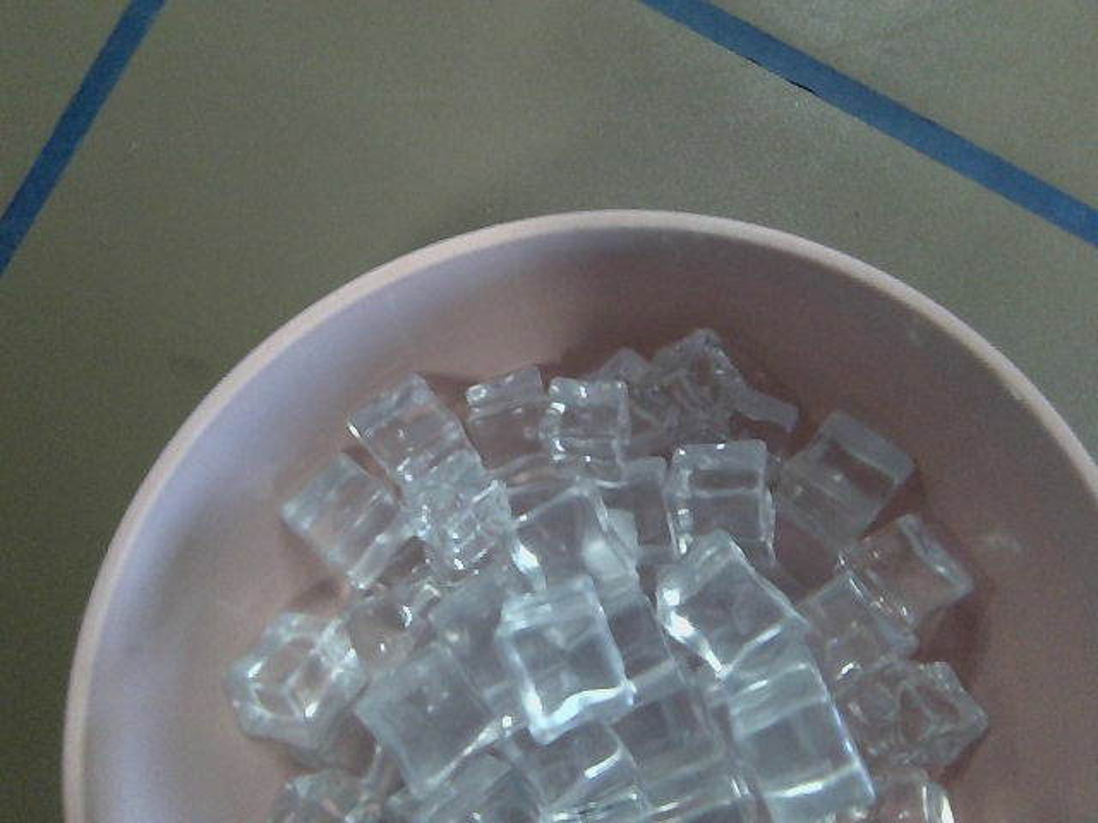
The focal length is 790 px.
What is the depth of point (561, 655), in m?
0.163
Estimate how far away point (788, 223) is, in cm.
24.4
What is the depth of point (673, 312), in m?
0.183
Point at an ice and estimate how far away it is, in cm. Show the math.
Position in the image: (555, 642)
Edge pixels: (536, 592), (585, 720)
Apparent span = √((585 − 536)² + (720 − 592)²) = 137 px
Actual span ≈ 2.8 cm
Distance = focal length × actual span / apparent span = 790 × 2.8 / 137 = 16.1 cm
